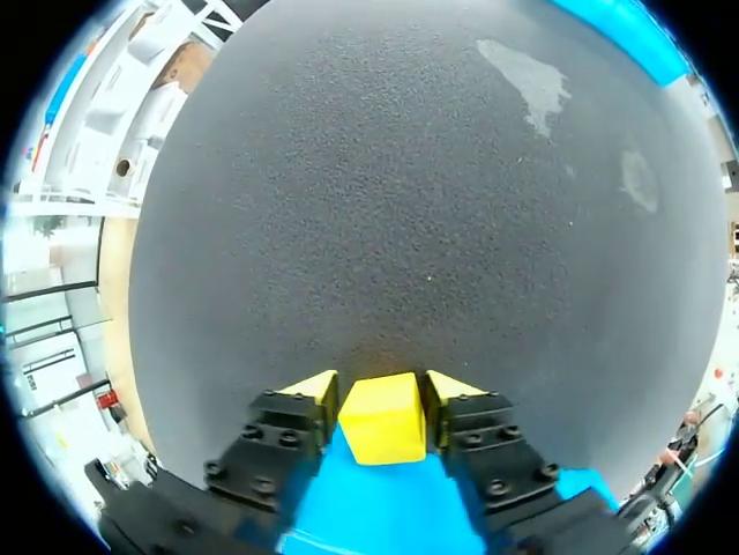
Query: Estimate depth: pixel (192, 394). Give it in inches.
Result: around 5.0 inches
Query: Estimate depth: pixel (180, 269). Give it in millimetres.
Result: around 117 millimetres
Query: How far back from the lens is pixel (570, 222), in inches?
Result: around 3.4 inches
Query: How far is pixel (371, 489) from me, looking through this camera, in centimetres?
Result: around 7.1 centimetres
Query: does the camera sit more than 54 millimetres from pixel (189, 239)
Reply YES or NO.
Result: YES
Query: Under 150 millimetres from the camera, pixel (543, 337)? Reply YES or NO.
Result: YES
